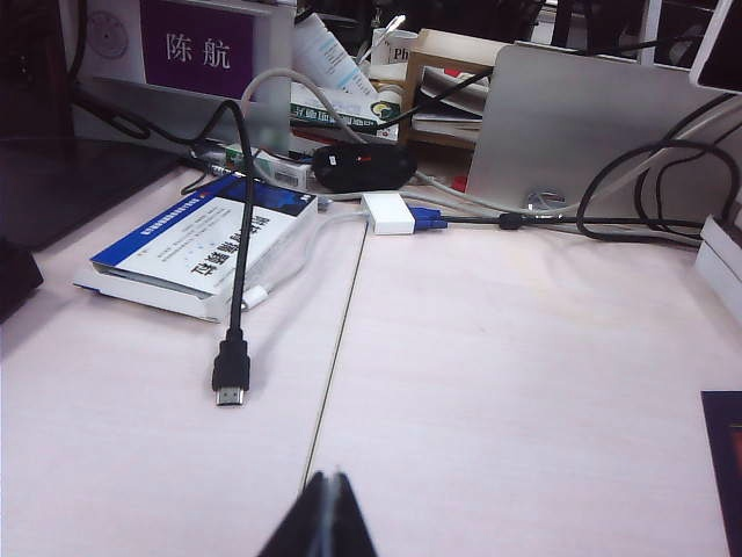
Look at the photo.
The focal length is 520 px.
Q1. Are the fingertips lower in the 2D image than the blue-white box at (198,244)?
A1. Yes.

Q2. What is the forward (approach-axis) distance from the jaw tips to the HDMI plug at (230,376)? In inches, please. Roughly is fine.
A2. 7in from the fingertips.

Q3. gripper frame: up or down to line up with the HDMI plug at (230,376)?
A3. To aim directly at the HDMI plug at (230,376), the end effector must shift, in its own frame, down.

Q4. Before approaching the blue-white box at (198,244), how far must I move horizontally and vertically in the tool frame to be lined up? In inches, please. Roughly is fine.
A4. Move the gripper 5in to the left and 4in down.

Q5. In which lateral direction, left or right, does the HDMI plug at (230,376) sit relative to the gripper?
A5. Left, no doubt.

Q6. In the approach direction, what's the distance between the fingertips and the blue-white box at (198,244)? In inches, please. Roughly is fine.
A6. Something like 12in.

